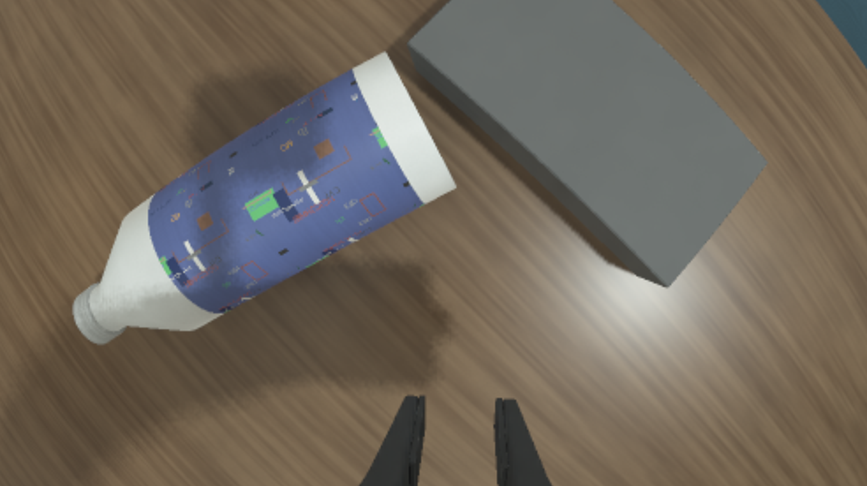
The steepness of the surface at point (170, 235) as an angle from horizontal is 8°.
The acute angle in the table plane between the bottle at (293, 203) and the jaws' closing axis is 29°.
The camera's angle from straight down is 5°.
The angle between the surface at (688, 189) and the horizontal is 0°.
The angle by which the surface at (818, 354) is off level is 0°.
